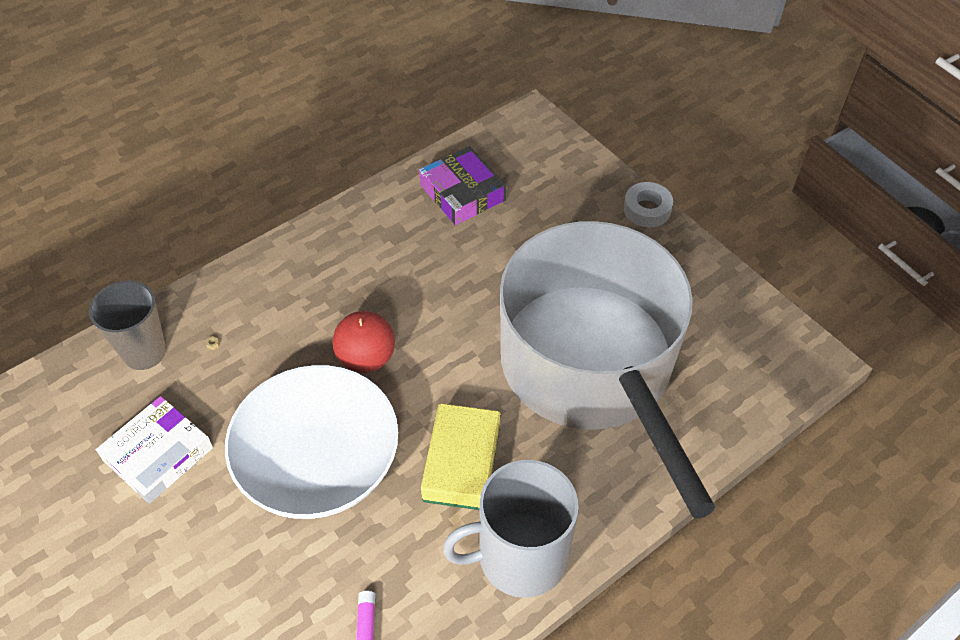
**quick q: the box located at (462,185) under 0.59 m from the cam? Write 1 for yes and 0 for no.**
0

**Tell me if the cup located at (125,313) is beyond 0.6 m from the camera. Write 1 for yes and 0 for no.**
1

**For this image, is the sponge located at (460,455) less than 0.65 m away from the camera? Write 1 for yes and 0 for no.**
0

